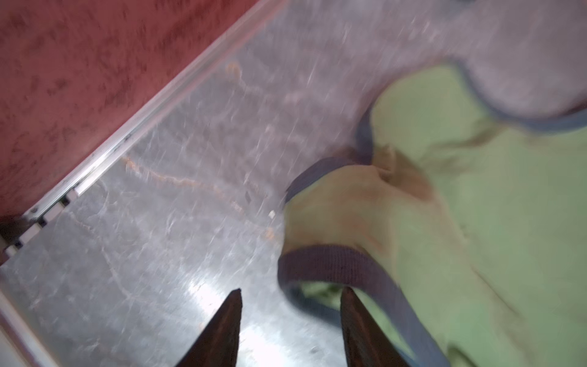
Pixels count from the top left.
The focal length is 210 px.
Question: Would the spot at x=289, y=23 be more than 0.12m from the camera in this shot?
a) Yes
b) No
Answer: a)

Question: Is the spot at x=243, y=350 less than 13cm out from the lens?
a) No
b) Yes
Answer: a)

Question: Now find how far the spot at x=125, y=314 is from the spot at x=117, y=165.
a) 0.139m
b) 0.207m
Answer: a)

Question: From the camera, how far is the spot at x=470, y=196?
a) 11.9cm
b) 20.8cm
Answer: b)

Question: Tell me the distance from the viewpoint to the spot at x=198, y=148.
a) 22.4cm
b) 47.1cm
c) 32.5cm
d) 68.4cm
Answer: a)

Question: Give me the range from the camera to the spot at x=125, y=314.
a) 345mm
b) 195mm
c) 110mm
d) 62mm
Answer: b)

